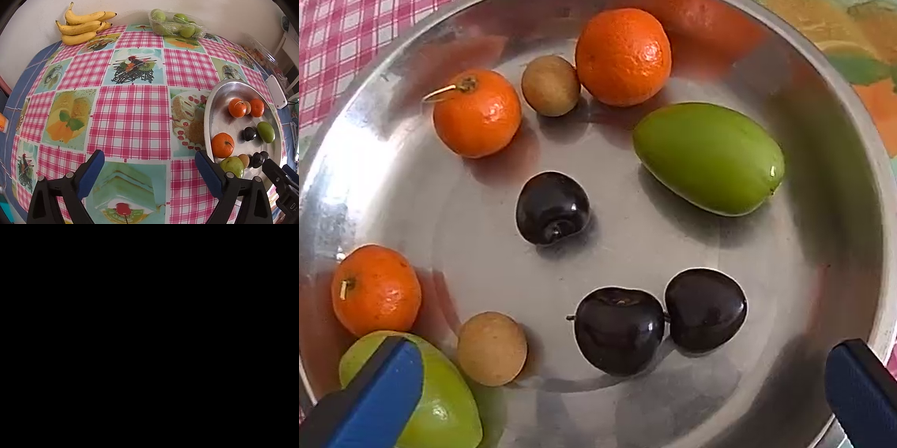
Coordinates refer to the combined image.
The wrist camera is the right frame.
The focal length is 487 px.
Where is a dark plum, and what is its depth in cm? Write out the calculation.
Pixel: (619, 329)
Opposite edges: (574, 313), (660, 345)
Apparent size = √((660 - 574)² + (345 - 313)²) = 92 px
Physical size ≈ 2.9 cm
Distance from the camera = focal length · physical size / apparent size = 487 · 2.9 / 92 = 15.4 cm
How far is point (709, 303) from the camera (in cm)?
14.9
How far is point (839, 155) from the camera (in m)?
0.162
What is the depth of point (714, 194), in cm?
16.1
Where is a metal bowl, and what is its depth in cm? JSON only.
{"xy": [872, 195], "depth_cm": 14.6}
